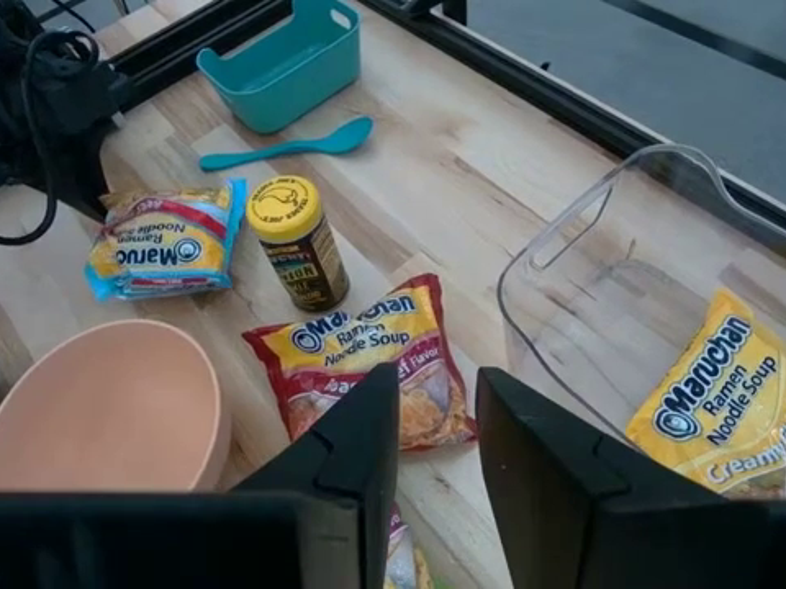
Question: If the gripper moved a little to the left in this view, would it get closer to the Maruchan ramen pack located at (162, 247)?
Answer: yes

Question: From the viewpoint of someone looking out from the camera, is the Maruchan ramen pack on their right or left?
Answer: left

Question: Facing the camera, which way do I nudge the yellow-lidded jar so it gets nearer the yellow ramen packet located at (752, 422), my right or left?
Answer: left

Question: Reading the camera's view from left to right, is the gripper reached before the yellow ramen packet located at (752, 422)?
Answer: yes

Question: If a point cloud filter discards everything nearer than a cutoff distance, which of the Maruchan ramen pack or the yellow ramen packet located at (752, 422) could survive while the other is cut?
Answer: the Maruchan ramen pack

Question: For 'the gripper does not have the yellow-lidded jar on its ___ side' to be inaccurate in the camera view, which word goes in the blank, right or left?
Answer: left

